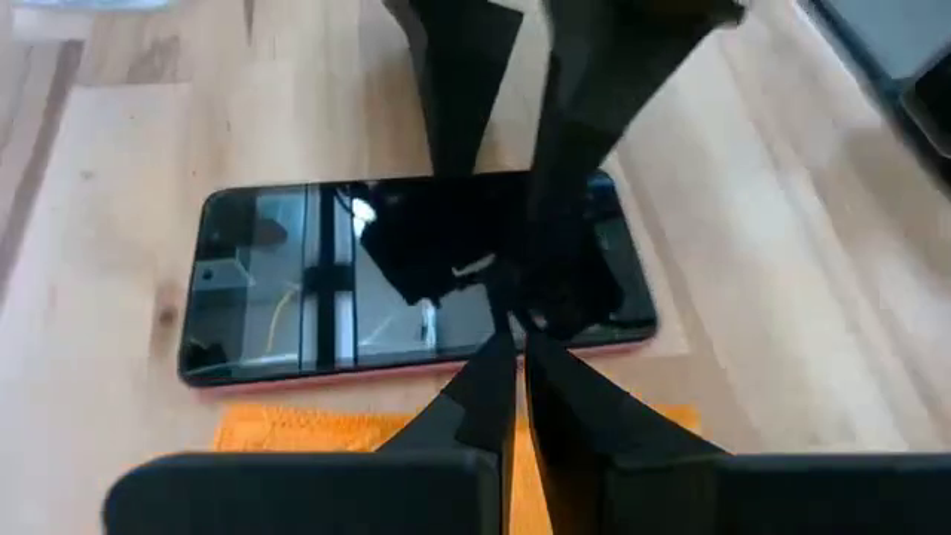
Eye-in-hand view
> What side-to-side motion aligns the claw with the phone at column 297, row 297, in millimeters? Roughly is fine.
70 left
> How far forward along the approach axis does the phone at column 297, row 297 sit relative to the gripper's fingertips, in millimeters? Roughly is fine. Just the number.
49
